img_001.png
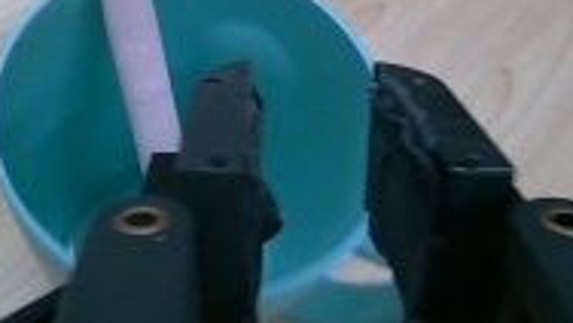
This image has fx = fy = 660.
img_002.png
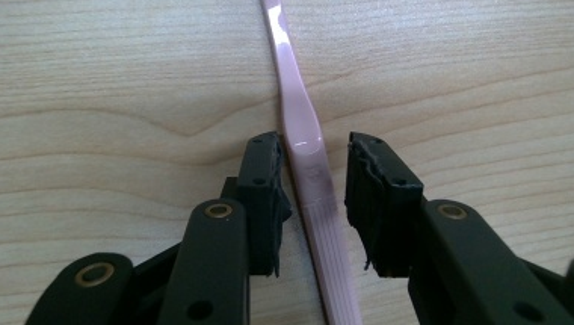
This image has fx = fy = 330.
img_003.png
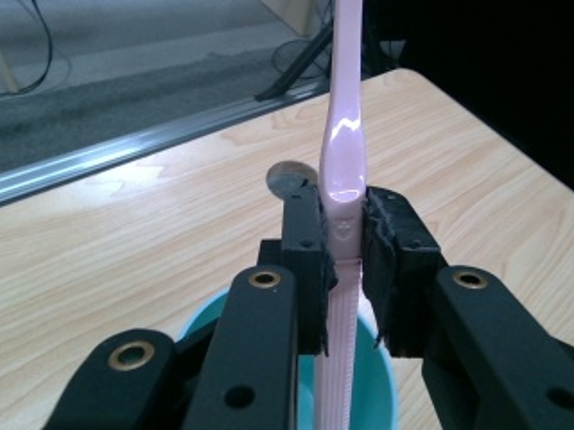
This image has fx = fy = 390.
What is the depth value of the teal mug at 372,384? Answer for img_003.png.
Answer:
16.4 cm
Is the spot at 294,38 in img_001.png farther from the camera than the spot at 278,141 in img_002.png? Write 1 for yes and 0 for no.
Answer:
1
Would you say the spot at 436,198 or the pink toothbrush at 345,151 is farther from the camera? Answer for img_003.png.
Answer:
The spot at 436,198
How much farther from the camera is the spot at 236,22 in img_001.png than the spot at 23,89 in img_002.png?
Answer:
8.1 cm
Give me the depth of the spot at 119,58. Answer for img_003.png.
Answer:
149.1 cm
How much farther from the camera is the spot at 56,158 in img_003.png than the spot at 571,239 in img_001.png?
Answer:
104.4 cm
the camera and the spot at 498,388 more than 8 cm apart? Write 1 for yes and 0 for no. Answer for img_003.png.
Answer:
0
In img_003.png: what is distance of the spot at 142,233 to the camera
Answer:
29.2 cm
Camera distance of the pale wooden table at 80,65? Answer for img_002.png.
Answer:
9.9 cm
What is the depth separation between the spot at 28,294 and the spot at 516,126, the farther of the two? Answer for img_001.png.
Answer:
7.7 cm
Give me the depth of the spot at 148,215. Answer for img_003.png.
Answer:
30.2 cm
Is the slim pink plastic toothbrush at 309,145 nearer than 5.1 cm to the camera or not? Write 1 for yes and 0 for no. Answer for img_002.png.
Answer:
0
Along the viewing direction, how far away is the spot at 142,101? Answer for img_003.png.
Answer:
136.7 cm
